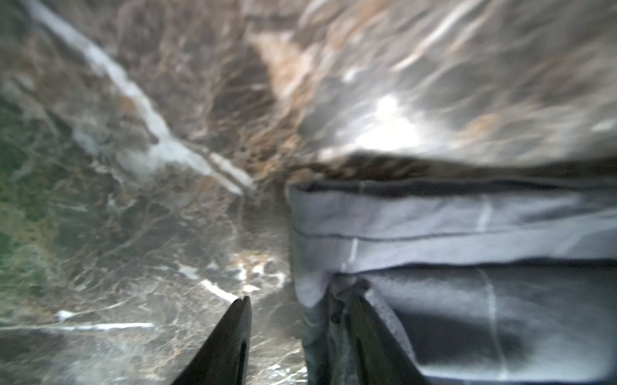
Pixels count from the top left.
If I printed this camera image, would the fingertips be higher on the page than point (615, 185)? no
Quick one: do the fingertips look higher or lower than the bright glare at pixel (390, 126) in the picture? lower
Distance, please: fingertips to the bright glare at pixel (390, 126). about 3.1 inches
